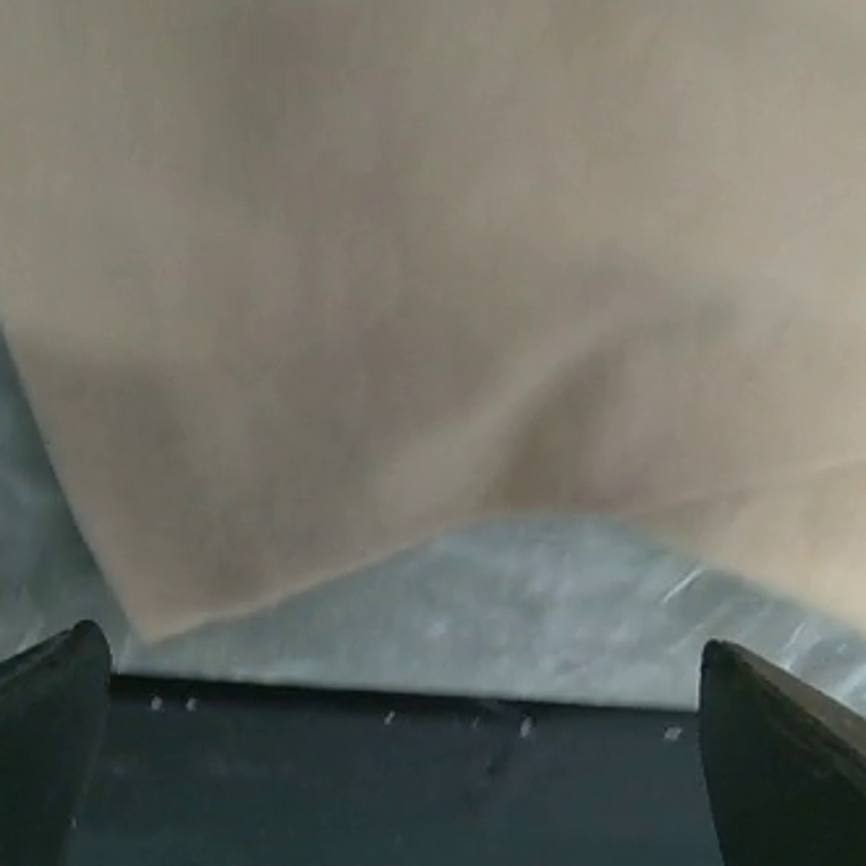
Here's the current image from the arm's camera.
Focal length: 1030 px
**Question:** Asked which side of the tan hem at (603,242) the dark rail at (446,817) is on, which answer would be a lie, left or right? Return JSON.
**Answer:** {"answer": "right"}

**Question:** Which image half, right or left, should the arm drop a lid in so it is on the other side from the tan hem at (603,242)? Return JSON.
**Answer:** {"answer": "left"}

